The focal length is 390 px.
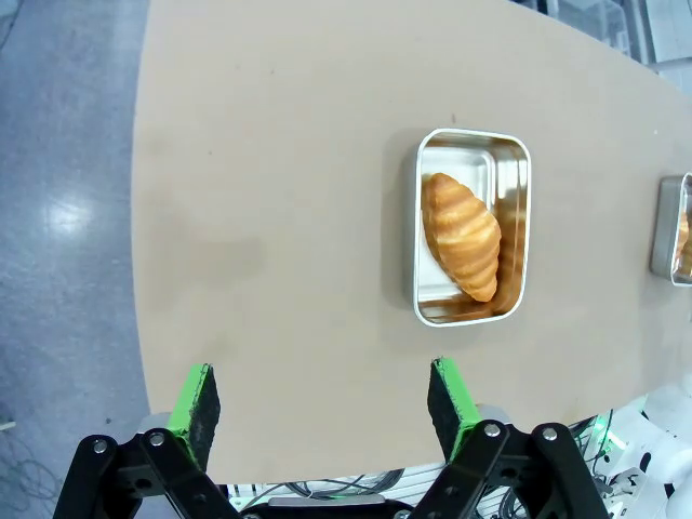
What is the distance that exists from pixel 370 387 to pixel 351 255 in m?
0.154

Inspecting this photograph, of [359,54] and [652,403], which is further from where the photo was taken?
[652,403]

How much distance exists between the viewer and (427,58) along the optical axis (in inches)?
14.55

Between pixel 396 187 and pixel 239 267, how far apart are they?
17.6cm

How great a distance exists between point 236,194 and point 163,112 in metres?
0.108

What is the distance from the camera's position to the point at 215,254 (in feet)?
1.202

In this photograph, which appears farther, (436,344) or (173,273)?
(436,344)

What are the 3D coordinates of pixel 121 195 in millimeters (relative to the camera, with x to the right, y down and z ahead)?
(-707, -238, 1137)

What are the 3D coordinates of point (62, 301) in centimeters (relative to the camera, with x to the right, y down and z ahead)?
(-97.1, 11.7, 114.5)

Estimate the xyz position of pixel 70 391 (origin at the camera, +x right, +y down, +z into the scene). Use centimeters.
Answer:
(-101.4, 47.1, 120.0)

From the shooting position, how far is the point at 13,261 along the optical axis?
1080 millimetres

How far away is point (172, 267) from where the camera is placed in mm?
360

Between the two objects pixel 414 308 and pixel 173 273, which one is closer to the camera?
pixel 173 273

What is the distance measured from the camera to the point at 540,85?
0.402 m

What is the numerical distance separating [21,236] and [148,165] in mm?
1201

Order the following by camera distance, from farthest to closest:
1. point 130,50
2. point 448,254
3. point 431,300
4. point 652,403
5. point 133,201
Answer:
point 130,50, point 652,403, point 431,300, point 448,254, point 133,201

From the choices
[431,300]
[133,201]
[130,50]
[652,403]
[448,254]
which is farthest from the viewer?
[130,50]

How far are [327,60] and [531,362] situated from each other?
1.477ft

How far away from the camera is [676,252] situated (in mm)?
455

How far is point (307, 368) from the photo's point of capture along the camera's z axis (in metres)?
0.410

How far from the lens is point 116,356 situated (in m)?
1.221

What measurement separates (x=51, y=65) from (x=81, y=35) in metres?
0.152

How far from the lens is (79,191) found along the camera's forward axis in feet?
3.613
